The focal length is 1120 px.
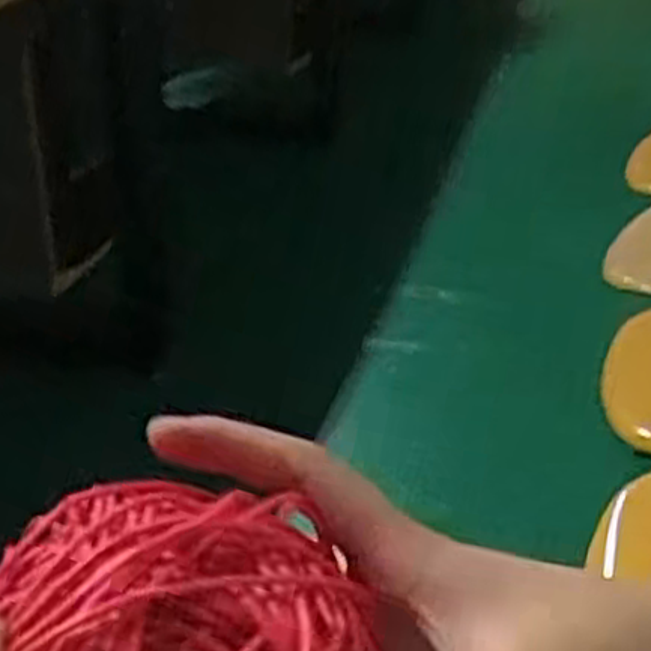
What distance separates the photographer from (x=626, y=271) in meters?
1.60

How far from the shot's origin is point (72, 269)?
2.20 metres

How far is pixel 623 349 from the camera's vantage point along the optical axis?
141.1cm

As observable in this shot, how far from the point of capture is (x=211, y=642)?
0.24m

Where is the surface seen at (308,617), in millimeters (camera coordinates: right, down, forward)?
(-4, 69, 257)

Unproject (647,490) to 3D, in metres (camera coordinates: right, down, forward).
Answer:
(0.300, 0.157, 1.054)

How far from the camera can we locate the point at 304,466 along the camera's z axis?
0.30 meters

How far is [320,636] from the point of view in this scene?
26.0 centimetres

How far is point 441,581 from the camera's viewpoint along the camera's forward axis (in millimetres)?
290

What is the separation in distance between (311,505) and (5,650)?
92mm

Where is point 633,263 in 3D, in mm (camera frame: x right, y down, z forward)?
(434, -81, 1644)

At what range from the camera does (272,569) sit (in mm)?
262

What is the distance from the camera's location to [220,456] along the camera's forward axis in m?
0.30
